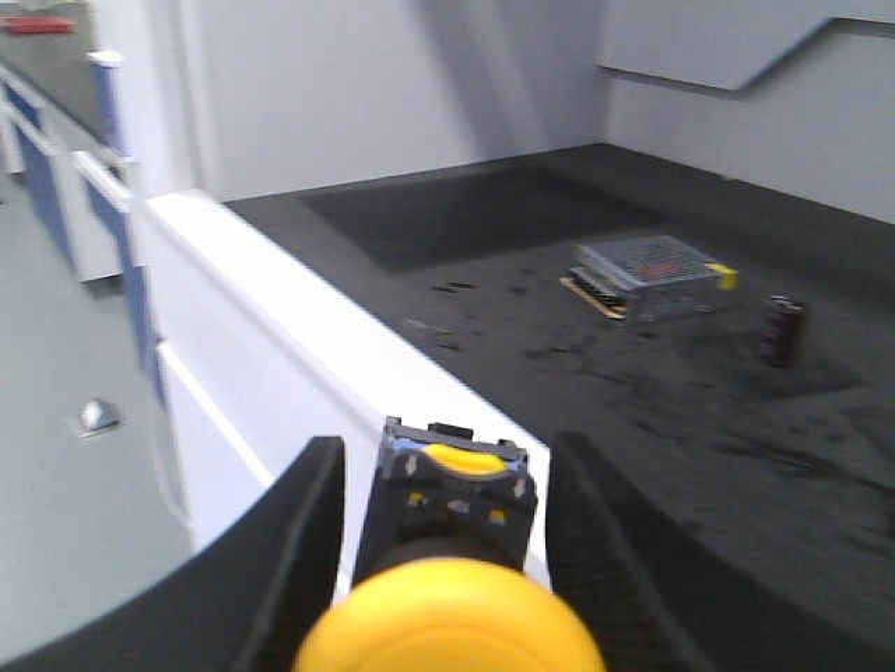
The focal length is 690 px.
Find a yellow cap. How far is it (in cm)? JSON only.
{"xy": [439, 615], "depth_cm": 6.9}
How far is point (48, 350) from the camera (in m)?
2.192
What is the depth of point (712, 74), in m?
1.031
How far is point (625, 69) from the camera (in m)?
1.145
